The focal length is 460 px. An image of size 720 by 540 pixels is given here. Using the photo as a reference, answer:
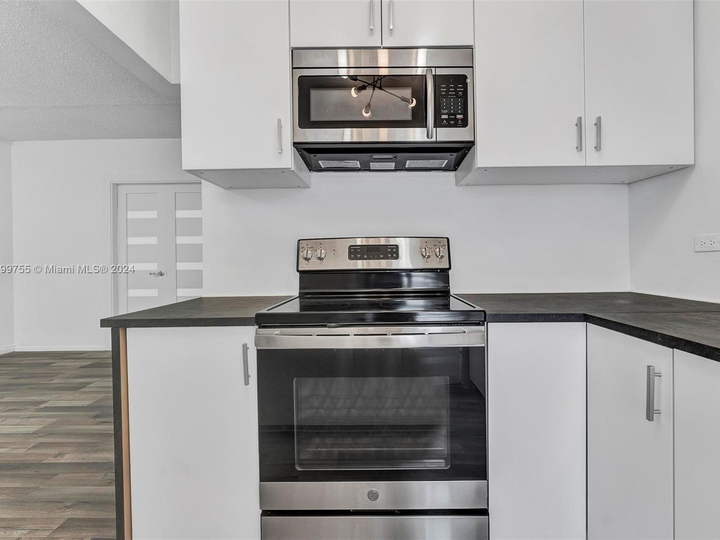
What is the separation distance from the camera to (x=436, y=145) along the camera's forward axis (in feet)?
6.19

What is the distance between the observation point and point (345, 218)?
2.25 metres

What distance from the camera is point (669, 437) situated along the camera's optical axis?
106 centimetres

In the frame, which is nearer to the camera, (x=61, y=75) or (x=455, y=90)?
(x=455, y=90)

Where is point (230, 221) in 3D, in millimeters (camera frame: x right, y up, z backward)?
(-627, 235, -2286)

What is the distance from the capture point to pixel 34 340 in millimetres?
5491

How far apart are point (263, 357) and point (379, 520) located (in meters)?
0.67

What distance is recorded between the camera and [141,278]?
17.9 feet

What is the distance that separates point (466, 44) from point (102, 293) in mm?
5023

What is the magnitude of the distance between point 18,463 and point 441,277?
2.40 m

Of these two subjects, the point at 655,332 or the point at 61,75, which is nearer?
the point at 655,332

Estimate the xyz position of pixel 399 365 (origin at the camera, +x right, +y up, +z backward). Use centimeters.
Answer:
(13, -31, -152)

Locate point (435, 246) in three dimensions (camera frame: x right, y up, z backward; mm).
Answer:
(354, 111, -2142)

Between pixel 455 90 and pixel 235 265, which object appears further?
pixel 235 265

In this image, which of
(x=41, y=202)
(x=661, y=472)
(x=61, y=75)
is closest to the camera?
(x=661, y=472)

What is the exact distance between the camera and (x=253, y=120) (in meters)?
1.86

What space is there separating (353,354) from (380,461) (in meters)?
0.37

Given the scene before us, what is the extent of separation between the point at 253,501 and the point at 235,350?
0.52 meters

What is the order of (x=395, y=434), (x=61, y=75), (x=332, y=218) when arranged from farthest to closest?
(x=61, y=75) > (x=332, y=218) > (x=395, y=434)

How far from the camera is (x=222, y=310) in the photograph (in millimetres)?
1767

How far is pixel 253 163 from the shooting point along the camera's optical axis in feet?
6.11

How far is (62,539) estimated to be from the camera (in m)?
1.82

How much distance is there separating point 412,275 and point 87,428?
2344 mm
